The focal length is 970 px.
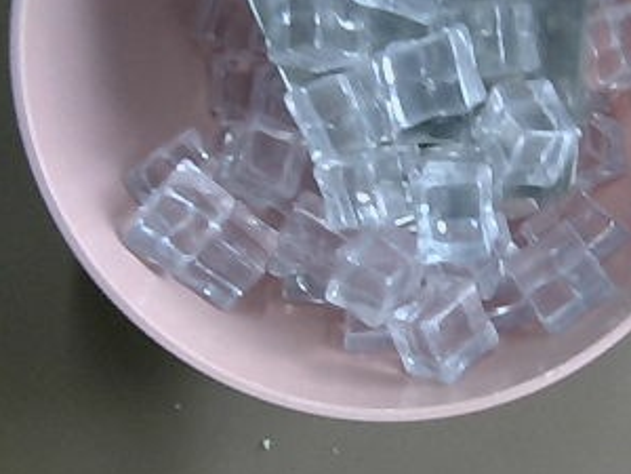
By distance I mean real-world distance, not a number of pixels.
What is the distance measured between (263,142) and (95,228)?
5.9cm

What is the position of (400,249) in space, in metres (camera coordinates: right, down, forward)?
(0.025, 0.004, 0.282)

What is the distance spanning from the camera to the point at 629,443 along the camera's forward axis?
35.9cm

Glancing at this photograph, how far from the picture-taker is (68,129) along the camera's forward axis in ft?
0.917

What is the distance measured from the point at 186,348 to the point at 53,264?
0.114 m

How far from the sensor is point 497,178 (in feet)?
0.895

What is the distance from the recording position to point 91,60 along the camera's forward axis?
29.4cm

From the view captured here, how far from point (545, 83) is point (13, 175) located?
195 mm

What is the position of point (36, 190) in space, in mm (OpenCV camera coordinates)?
(-98, -16, 362)

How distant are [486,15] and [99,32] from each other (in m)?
0.114

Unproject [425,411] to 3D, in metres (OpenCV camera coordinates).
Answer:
(0.030, 0.048, 0.266)

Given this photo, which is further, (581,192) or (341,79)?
(581,192)

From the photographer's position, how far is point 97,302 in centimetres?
36.3

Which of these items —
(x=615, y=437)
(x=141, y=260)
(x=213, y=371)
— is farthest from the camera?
(x=615, y=437)

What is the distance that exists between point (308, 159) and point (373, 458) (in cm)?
12.4

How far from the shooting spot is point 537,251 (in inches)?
11.40

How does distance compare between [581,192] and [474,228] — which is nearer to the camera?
[474,228]

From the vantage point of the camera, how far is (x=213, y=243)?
299mm

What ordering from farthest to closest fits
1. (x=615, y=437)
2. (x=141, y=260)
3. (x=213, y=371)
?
(x=615, y=437), (x=141, y=260), (x=213, y=371)

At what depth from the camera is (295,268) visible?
12.10 inches

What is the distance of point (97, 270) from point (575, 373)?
0.187 m

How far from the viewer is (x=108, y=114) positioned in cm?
30.2

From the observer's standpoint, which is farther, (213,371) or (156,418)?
(156,418)
